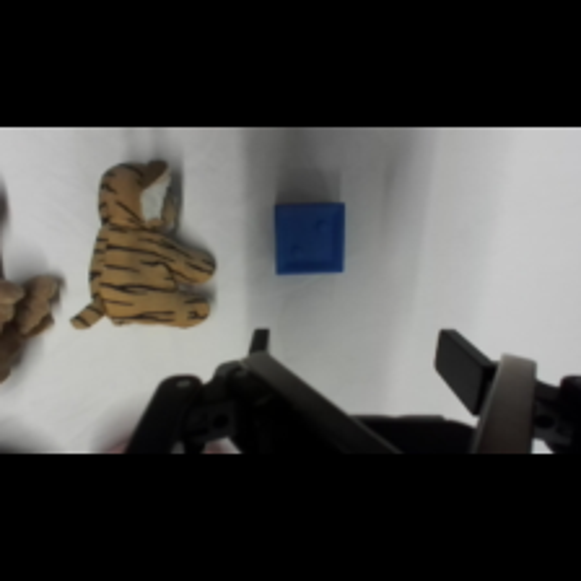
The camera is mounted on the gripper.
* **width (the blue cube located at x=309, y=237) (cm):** 5.2
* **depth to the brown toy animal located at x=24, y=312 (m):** 0.273
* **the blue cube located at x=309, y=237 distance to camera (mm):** 251
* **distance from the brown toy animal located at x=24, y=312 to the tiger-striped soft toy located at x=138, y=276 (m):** 0.128
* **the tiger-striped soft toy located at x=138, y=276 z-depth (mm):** 235
